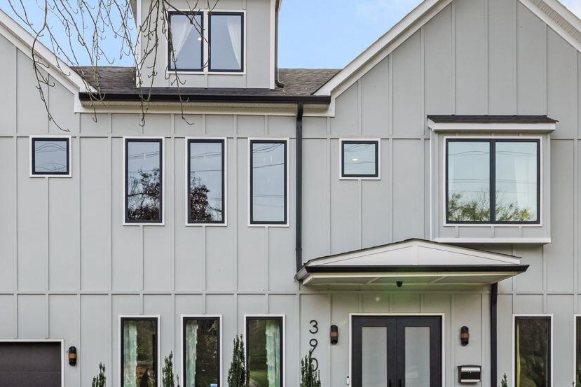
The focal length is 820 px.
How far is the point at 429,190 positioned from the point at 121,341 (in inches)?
241

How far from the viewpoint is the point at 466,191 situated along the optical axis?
15.0 meters

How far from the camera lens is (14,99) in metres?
14.4

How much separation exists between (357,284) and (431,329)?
5.49ft

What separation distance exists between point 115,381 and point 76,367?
72 cm

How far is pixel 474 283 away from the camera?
14541 mm

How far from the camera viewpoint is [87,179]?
14425mm

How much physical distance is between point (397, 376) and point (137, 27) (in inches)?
438

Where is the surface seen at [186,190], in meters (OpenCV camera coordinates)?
(-1.86, -0.05, 14.63)

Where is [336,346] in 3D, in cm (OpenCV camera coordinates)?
(81, 272, 1453)

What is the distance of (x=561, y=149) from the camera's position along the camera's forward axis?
15569 millimetres

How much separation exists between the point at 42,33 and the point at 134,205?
1045 cm

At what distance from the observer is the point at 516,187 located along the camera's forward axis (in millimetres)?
15147

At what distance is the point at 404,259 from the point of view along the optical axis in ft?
43.4

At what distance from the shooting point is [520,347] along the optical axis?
14963 mm

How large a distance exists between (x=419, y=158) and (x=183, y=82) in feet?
14.6

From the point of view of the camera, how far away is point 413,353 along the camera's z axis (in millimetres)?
14719

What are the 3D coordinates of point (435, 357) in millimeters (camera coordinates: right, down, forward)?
(2557, 2939, 14723)
